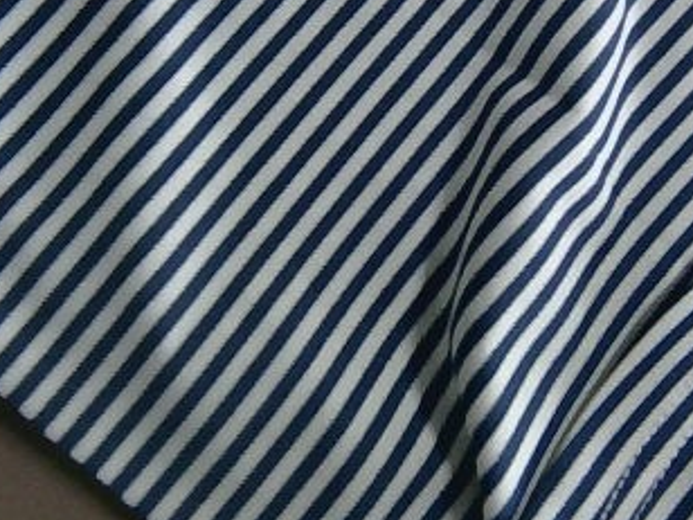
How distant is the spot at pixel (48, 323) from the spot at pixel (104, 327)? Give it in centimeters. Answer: ~1.1 cm
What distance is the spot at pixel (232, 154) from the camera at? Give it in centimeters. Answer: ~20.6 cm
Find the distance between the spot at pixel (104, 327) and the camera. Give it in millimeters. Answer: ~199 mm
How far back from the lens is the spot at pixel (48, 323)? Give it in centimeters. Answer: ~19.9 cm
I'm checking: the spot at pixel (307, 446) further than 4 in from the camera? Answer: yes
